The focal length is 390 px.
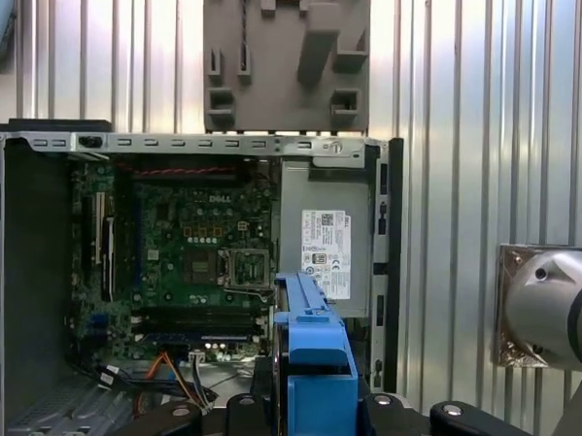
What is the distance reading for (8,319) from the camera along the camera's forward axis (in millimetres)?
322

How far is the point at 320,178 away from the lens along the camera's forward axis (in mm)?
336

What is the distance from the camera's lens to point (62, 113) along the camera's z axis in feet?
1.58

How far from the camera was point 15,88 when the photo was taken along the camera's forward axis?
1.574ft

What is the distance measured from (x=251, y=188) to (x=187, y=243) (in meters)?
0.10

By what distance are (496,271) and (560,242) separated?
0.09 metres

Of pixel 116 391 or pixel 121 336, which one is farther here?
pixel 121 336

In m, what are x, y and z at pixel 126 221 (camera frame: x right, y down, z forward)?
(-0.185, 0.004, 0.428)

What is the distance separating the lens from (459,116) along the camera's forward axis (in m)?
0.50

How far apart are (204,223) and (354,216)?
0.689 feet

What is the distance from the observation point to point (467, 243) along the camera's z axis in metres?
0.50

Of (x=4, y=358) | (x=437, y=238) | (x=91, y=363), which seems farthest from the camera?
(x=437, y=238)

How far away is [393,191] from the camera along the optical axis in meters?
0.33

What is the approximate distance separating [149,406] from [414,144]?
0.45m

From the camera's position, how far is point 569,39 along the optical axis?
511 mm

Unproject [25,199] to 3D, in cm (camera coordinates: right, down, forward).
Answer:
(-25.3, -1.8, 35.9)

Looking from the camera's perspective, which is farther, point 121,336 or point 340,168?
point 121,336

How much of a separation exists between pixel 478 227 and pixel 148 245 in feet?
1.38

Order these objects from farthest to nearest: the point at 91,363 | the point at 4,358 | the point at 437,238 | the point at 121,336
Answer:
the point at 437,238
the point at 121,336
the point at 91,363
the point at 4,358

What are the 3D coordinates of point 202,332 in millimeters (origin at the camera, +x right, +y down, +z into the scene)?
(-107, 139, 461)

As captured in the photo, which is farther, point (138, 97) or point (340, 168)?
point (138, 97)

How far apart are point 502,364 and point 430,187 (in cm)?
25.0

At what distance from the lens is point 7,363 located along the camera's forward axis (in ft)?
1.05
